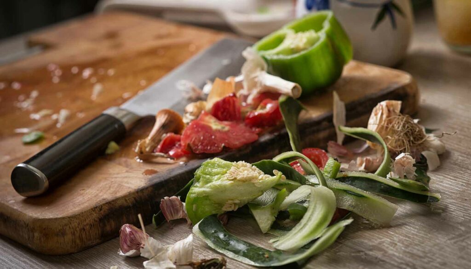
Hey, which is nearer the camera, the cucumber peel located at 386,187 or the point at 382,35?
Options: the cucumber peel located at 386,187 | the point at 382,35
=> the cucumber peel located at 386,187
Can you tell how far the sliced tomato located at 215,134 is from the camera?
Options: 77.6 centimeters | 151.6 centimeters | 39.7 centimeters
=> 77.6 centimeters
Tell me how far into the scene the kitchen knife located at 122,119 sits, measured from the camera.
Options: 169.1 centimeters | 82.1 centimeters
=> 82.1 centimeters
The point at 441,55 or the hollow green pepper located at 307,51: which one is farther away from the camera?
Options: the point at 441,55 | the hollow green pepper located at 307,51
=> the point at 441,55
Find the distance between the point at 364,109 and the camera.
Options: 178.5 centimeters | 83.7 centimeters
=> 83.7 centimeters
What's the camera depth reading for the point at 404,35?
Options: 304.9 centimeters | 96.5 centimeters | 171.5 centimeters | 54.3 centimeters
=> 96.5 centimeters
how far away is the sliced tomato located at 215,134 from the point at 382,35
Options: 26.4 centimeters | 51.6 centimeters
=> 26.4 centimeters
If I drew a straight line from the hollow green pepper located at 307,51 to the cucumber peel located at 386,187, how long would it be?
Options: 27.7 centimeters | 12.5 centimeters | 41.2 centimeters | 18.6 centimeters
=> 18.6 centimeters
